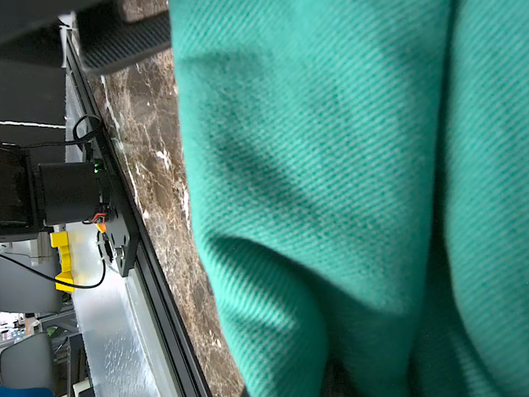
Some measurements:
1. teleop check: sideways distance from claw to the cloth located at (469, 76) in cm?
right: 3
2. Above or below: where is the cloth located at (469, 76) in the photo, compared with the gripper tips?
above
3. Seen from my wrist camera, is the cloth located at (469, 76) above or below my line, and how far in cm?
up: 8
